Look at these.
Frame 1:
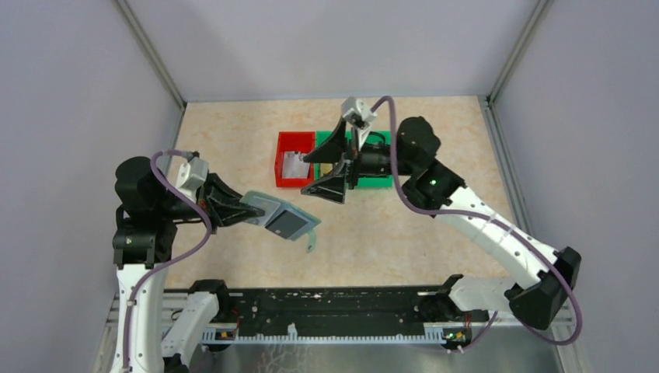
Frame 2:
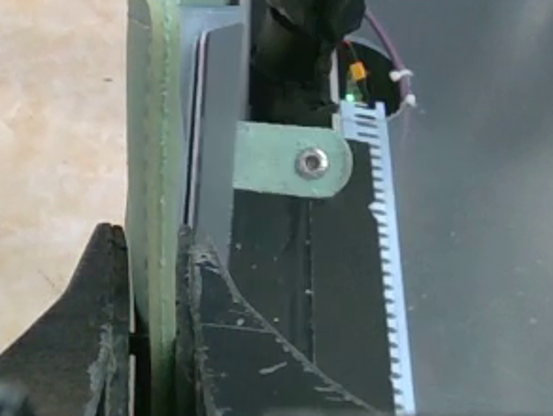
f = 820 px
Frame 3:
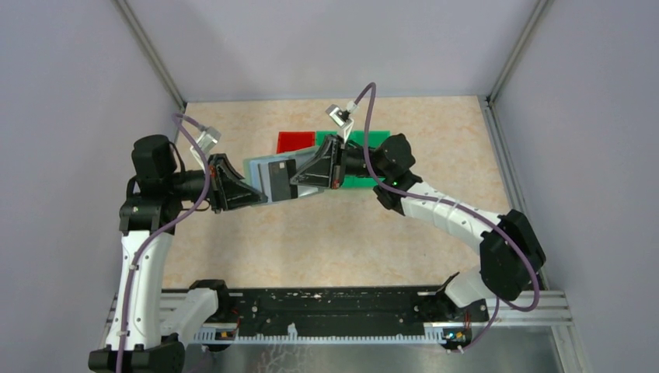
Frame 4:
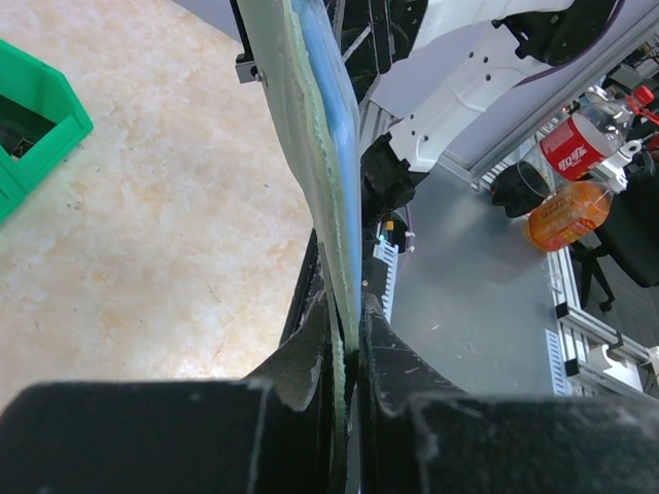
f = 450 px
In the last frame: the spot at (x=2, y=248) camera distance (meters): 0.43
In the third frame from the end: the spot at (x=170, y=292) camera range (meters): 0.11
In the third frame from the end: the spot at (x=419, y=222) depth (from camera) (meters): 0.64
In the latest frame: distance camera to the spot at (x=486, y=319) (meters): 0.74
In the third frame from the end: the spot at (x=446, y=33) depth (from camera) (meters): 0.78
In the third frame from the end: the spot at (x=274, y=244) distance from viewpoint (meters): 0.60
